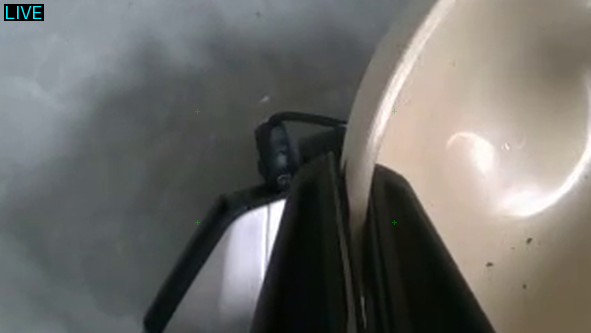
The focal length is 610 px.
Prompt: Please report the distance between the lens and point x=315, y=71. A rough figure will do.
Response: roughly 66 centimetres

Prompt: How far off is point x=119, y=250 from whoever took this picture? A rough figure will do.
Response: roughly 65 centimetres

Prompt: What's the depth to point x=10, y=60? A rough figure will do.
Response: roughly 60 centimetres

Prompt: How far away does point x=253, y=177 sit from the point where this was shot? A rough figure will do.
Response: roughly 66 centimetres

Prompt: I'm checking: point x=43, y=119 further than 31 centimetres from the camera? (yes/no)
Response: yes

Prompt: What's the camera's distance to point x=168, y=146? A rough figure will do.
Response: roughly 64 centimetres

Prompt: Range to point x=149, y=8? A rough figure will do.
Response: roughly 62 centimetres

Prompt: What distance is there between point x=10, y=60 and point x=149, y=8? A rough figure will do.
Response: roughly 15 centimetres

